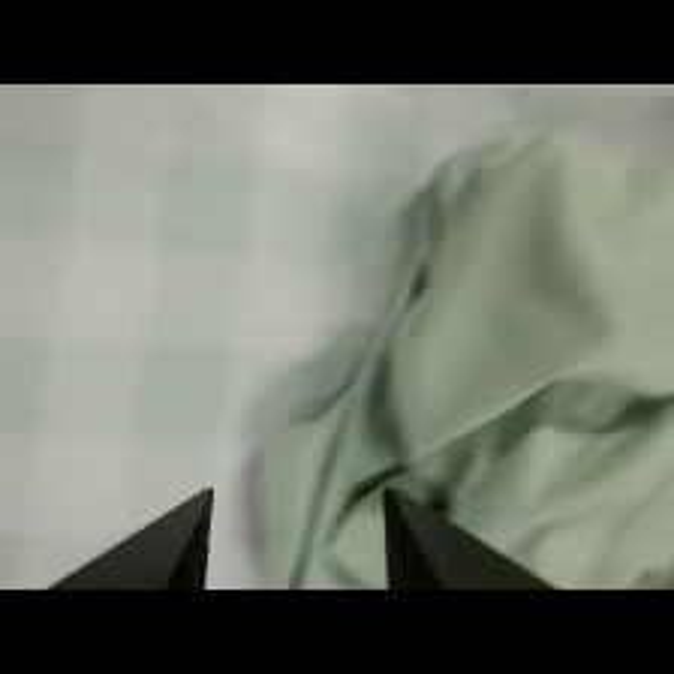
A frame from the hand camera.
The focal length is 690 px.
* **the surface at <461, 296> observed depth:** 347 mm.
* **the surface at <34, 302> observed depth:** 317 mm.
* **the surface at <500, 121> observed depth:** 362 mm.
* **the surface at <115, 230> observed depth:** 324 mm.
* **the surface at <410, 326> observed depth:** 344 mm.
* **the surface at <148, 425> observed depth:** 328 mm.
